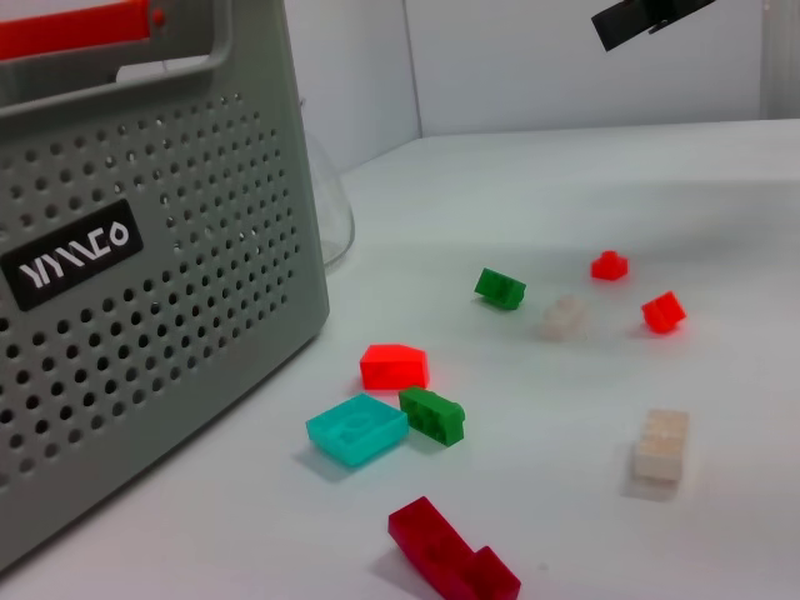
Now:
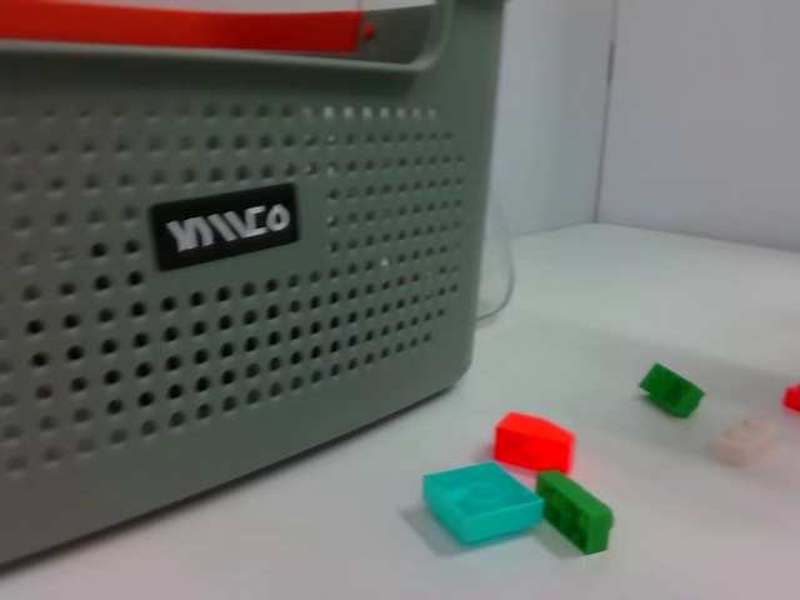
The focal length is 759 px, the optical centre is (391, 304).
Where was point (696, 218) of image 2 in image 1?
[506, 114]
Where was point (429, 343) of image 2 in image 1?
[286, 303]
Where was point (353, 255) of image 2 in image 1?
[197, 247]
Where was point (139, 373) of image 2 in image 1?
[29, 406]
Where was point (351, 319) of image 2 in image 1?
[211, 303]
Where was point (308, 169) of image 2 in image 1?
[135, 182]
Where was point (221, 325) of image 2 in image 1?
[92, 343]
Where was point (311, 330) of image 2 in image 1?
[176, 324]
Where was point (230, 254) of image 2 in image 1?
[83, 278]
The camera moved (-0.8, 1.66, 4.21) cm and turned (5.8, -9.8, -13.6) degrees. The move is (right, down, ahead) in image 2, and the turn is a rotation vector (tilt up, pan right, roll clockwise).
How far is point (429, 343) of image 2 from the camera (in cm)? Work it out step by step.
Match in image 1: (286, 303)
Lens distortion: small
Without the rotation = (286, 303) rotated by (-5.8, 9.8, 13.6) degrees = (409, 370)
Shift in y = 370 − 343 = 27 px
Pixels from centre = 370 − 304 = 66 px
Depth = (focal length × move down − pixels from centre × move ahead) ÷ shift = (759 × 1.66 − 66 × 4.21) ÷ 27 = (1259.94 − 277.86) ÷ 27 = 982.08 ÷ 27 = 36.4 cm
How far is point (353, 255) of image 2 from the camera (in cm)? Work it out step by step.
Match in image 1: (197, 247)
Lens distortion: small
Without the rotation = (197, 247) rotated by (-5.8, 9.8, 13.6) degrees = (339, 296)
Shift in y = 296 − 255 = 41 px
Pixels from centre = 296 − 304 = -8 px
Depth = (focal length × move down − pixels from centre × move ahead) ÷ shift = (759 × 1.66 − (-8) × 4.21) ÷ 41 = (1259.94 − (-33.68)) ÷ 41 = 1293.62 ÷ 41 = 31.6 cm
